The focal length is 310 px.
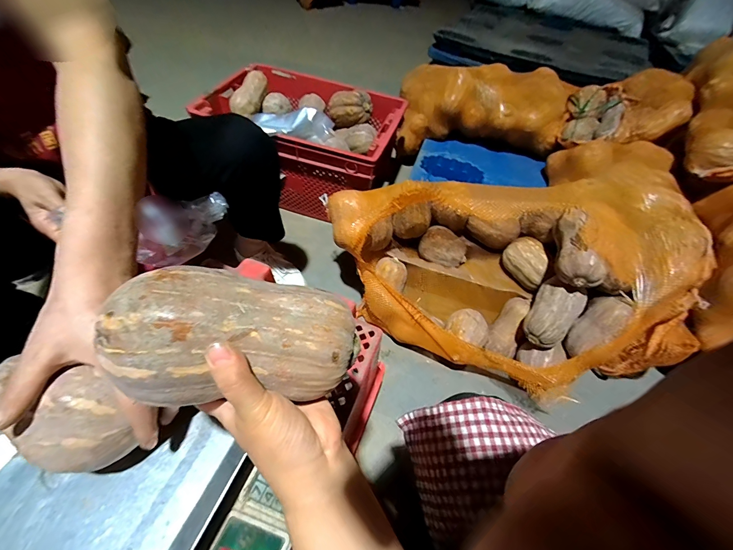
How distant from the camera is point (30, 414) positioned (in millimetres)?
248

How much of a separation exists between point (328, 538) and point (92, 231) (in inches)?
12.32

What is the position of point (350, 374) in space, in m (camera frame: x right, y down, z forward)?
(-0.024, 0.156, 0.486)

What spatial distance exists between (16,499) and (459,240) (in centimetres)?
87.7

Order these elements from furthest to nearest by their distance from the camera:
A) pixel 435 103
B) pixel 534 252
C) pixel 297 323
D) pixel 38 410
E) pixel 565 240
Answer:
pixel 435 103 > pixel 534 252 > pixel 565 240 > pixel 38 410 > pixel 297 323

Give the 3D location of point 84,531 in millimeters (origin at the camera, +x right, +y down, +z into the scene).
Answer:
(-253, 230, 278)

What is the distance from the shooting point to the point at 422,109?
4.035 ft

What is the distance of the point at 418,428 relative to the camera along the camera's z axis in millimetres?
346

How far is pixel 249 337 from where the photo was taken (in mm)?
203

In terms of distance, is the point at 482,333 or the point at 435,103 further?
the point at 435,103

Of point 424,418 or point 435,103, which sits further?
point 435,103

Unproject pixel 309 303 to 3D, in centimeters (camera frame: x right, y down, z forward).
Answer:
(-4.1, 2.1, 22.4)

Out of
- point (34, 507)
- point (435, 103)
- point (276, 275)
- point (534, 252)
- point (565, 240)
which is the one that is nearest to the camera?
point (34, 507)

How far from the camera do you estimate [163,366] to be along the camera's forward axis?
0.614ft

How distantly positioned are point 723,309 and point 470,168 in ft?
2.687

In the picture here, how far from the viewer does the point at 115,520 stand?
28.4cm

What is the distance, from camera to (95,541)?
0.275 metres

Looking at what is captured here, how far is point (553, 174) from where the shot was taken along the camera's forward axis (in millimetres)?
1116

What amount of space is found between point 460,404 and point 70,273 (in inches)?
15.03

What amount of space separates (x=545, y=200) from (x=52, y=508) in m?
0.921

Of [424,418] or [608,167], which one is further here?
[608,167]

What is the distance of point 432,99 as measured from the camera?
119.0 centimetres

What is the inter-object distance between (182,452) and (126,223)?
24.0 centimetres
